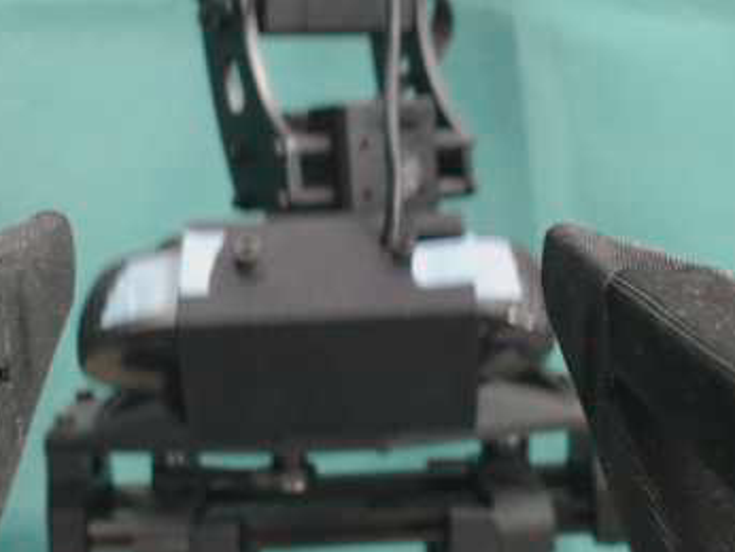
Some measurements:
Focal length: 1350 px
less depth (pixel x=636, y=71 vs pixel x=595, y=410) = pixel x=595, y=410
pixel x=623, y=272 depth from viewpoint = 13.6 centimeters
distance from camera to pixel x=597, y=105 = 59.6 centimeters
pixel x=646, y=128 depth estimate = 59.0 centimeters
